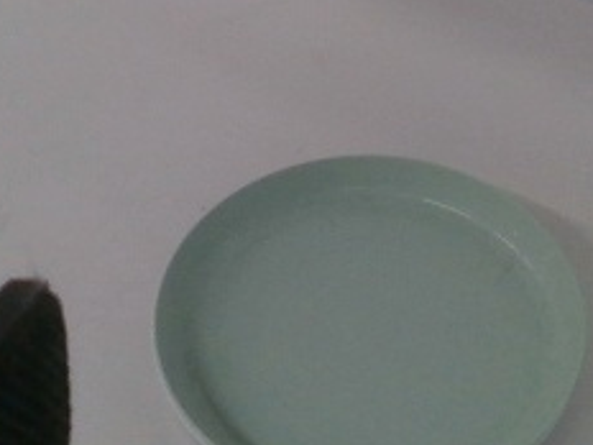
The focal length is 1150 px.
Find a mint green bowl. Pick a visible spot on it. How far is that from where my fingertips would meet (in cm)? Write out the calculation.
Where the fingertips would meet: at (343, 366), depth ≈ 11.9 cm
Mint green bowl: at (371, 303), depth ≈ 52.9 cm
Ahead = object depth - fingertip depth = 52.9 - 11.9 = 41.0 cm
Right of the fingertips ≈ 3.9 cm
Down from the fingertips ≈ 8.2 cm
Distance = √(ahead² + right² + down²) = √(41.0² + 3.9² + 8.2²) = 42.0 cm
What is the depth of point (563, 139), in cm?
60.6
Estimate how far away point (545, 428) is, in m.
0.462
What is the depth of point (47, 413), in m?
0.108
